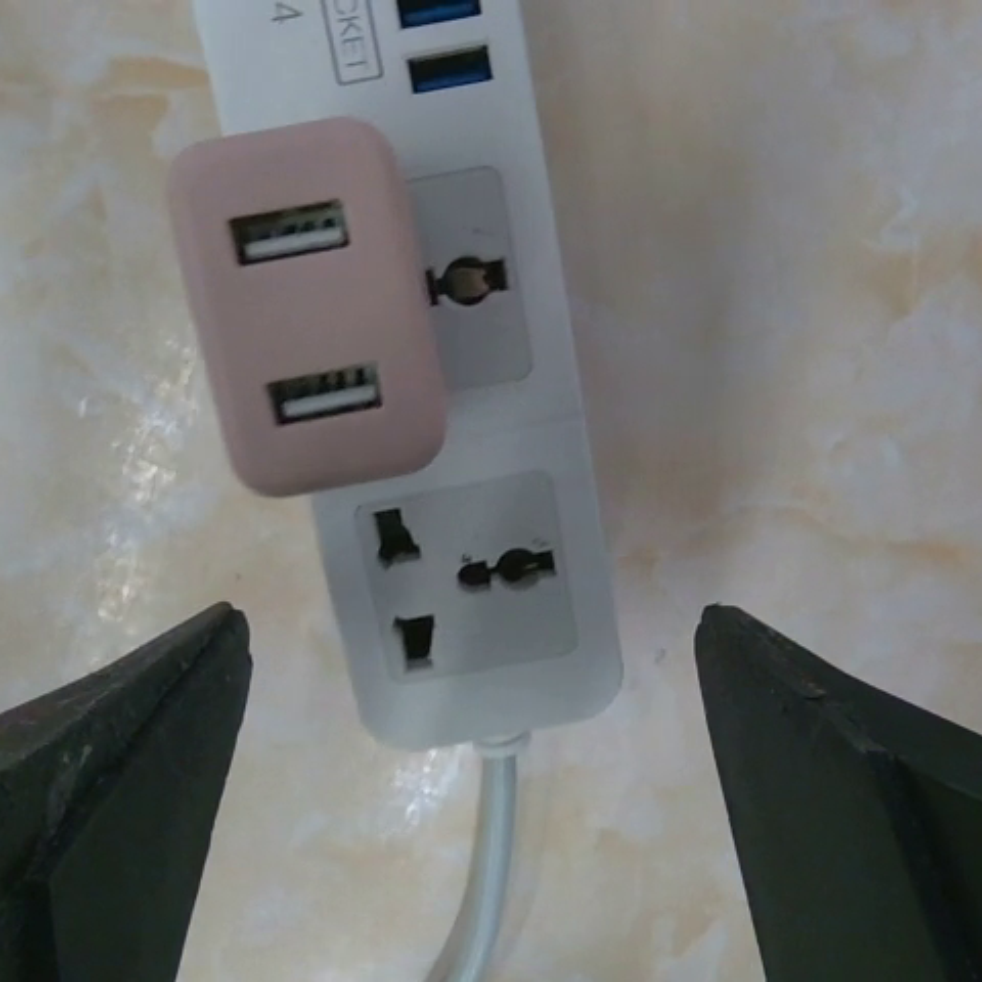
the white power strip at (465, 543) lateral displacement: 2 mm to the left
